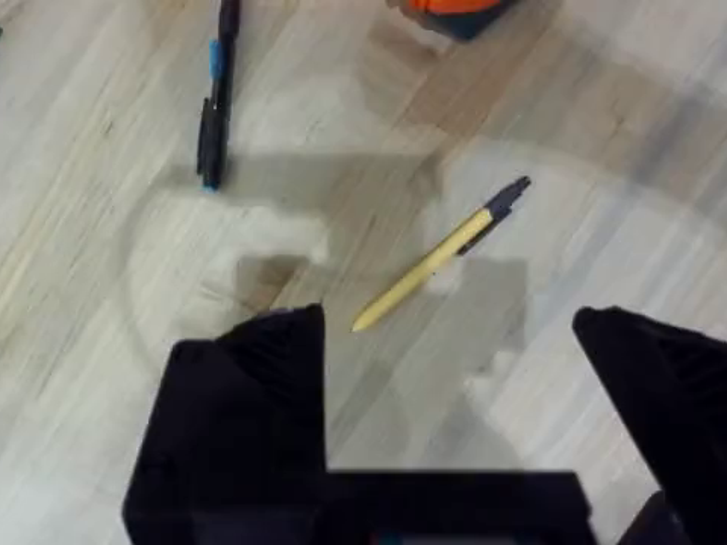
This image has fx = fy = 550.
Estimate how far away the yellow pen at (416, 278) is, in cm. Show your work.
Real span: about 14.9 cm
Opposite edges: (355, 332), (530, 180)
Span in the image = sqrt((530 - 355)^2 + (332 - 180)^2) = 232 px
Distance = focal length * real span / span in the image = 550 * 14.9 / 232 = 35.3 cm
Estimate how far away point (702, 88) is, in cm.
35.7
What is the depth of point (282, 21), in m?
0.343
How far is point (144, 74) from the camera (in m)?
0.342
